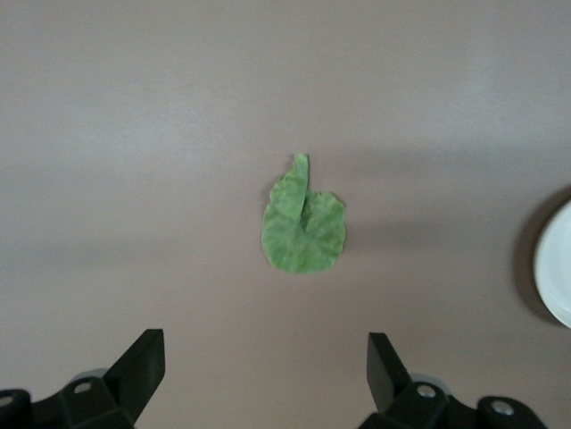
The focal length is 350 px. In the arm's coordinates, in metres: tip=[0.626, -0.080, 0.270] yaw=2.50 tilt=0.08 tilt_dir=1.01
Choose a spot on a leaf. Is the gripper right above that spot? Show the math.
Leaf: pixel (303, 223)
Going straight down, the gripper lands at: (278, 233)
Offset right in the image ≈ 0.032 m
Offset up in the image ≈ 0.010 m
Image right, in the arm's axes = (cos(yaw), sin(yaw)) = (cos(2.50), sin(2.50)) = (-0.801, 0.598)
Image up, in the arm's axes = (-sin(yaw), cos(yaw)) = (-0.598, -0.801)
Move = offset right × image right + offset up × image up = 0.032 × (-0.801, 0.598) + 0.010 × (-0.598, -0.801) = (-0.032, 0.011) m
New position = tip + move = (0.626, -0.080) + (-0.032, 0.011) = (0.594, -0.069) m
Length of the move = √((-0.032)² + 0.011²) = 0.034 m
Lined up (within 0.02 m)? 0.034 ≥ 0.02, so no
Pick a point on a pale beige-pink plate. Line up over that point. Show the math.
Pale beige-pink plate: pixel (554, 265)
Going straight down, the gripper lands at: (278, 233)
Offset right in the image ≈ 0.343 m
Offset up in the image ≈ -0.050 m
Image right, in the arm's axes = (cos(yaw), sin(yaw)) = (cos(2.50), sin(2.50)) = (-0.801, 0.598)
Image up, in the arm's axes = (-sin(yaw), cos(yaw)) = (-0.598, -0.801)
Move = offset right × image right + offset up × image up = 0.343 × (-0.801, 0.598) + (-0.050) × (-0.598, -0.801) = (-0.245, 0.245) m
New position = tip + move = (0.626, -0.080) + (-0.245, 0.245) = (0.381, 0.165) m
Length of the move = √((-0.245)² + 0.245²) = 0.346 m
Already lined up (within 0.02 m)? 0.346 ≥ 0.02, so no
